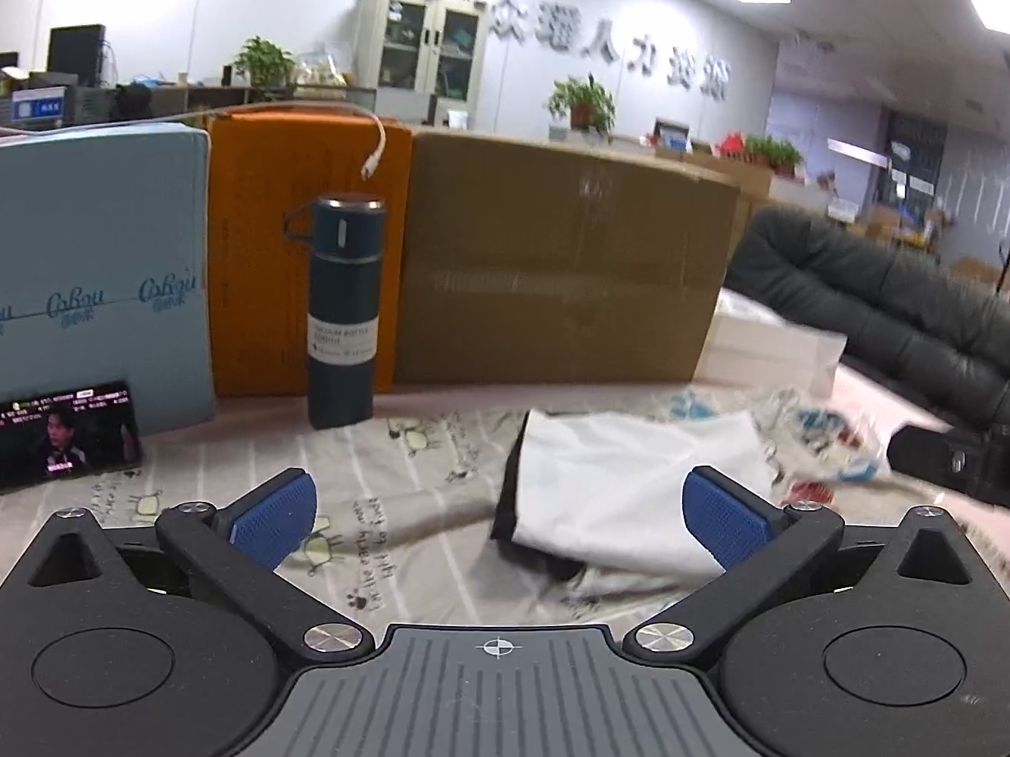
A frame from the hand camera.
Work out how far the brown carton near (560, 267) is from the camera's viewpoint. Somewhere near 62.5 cm.
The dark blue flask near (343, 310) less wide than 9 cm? yep
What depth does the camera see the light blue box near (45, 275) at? Looks like 34.2 cm.
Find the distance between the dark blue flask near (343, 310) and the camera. Estimated at 47.1 cm.
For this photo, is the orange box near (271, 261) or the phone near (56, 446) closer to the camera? That would be the phone.
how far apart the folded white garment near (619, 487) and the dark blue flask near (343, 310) Estimated: 27.3 cm.
